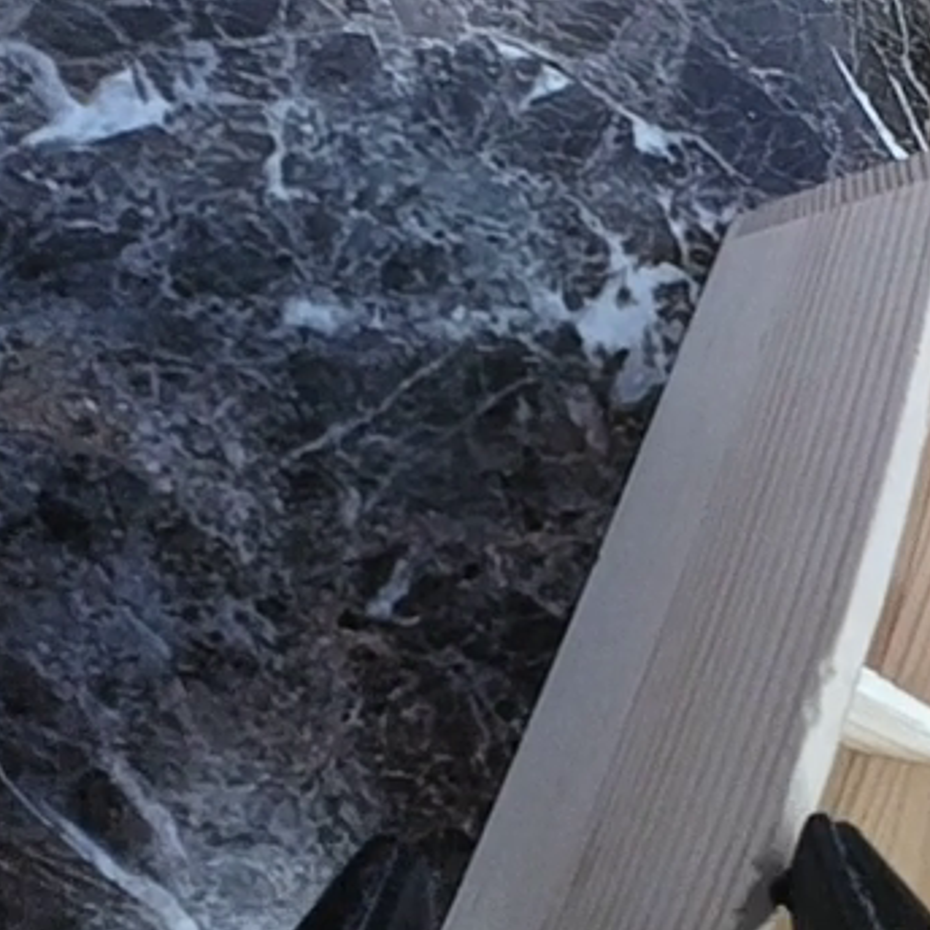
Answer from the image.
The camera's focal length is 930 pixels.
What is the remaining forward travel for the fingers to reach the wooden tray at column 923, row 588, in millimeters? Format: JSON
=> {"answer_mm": 69}
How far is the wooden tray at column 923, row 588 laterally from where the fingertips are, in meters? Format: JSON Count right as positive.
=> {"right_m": 0.059}
